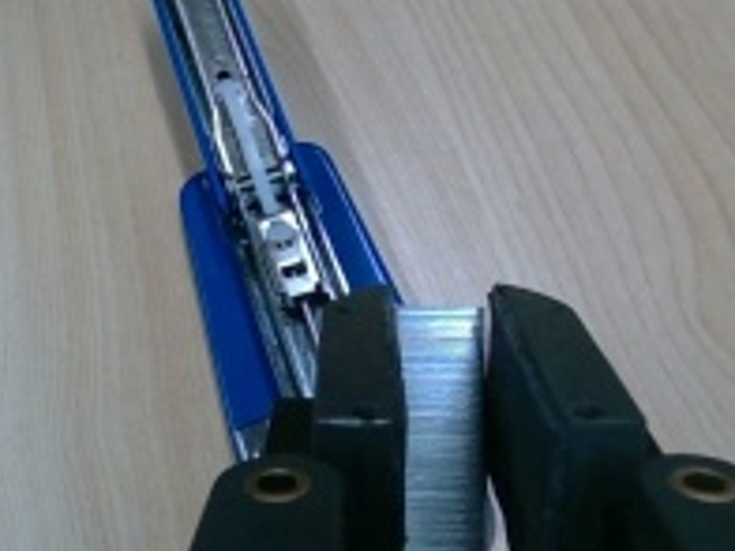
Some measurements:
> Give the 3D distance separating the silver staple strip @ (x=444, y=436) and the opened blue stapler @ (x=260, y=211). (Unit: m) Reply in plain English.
That's roughly 0.134 meters.
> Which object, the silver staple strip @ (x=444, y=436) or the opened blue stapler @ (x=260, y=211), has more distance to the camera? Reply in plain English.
The opened blue stapler is deeper.
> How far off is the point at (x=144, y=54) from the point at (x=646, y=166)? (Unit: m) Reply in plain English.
About 0.174 meters.
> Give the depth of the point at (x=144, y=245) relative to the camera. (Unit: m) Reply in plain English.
Looks like 0.250 meters.
